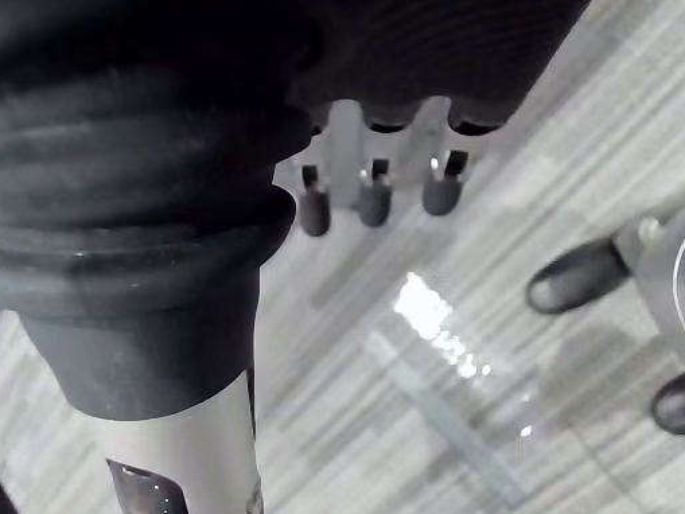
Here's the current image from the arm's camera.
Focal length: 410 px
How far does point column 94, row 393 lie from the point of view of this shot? Estimated at 2.9 inches.
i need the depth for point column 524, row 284 21.6 inches, roughly.
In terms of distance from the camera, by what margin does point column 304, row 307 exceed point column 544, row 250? Point column 304, row 307 is farther by 5.1 inches.
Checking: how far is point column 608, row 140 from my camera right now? 20.1 inches.
